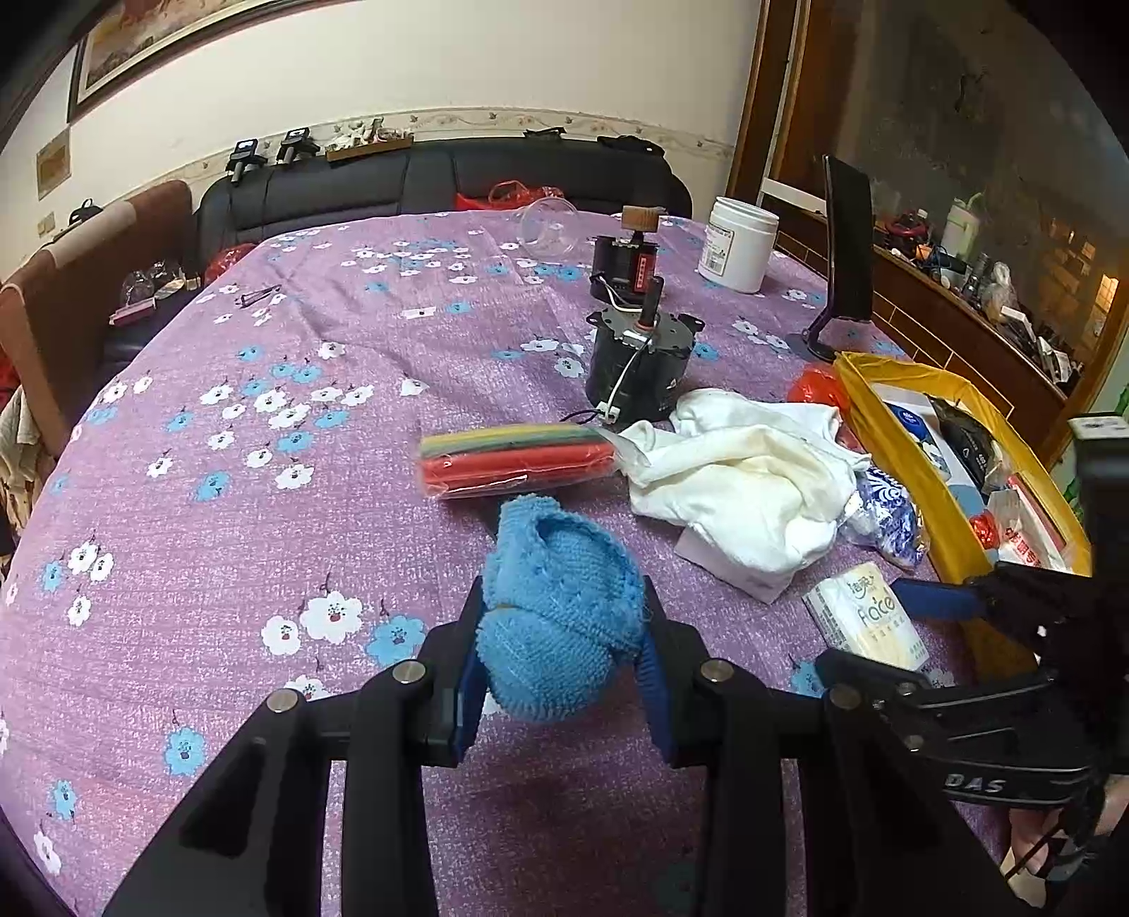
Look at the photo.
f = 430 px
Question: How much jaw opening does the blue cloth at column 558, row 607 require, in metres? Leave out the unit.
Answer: 0.036

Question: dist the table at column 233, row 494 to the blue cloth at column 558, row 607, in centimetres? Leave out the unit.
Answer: 19.6

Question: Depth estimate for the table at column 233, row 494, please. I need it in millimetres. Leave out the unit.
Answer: 179

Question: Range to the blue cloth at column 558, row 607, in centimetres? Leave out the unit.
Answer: 8.3

